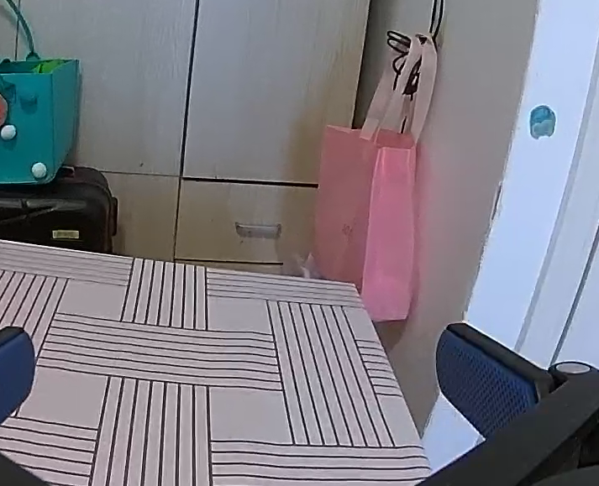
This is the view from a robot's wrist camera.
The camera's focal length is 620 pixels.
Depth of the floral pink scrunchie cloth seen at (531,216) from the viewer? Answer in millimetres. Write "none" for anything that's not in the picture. none
